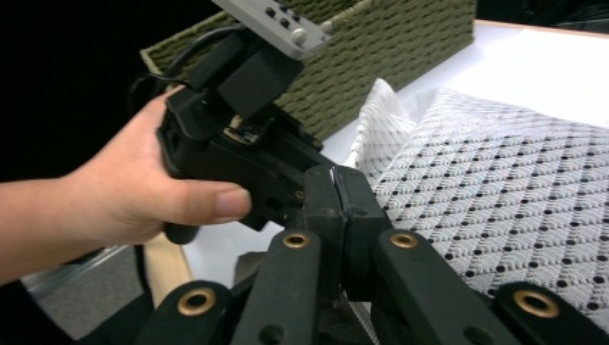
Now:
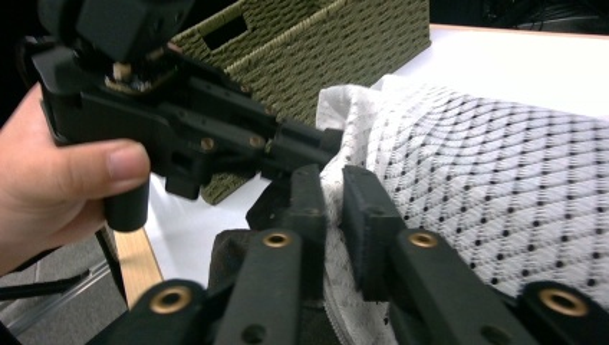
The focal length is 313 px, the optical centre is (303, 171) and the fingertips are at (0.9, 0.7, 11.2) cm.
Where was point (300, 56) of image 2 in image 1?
[340, 47]
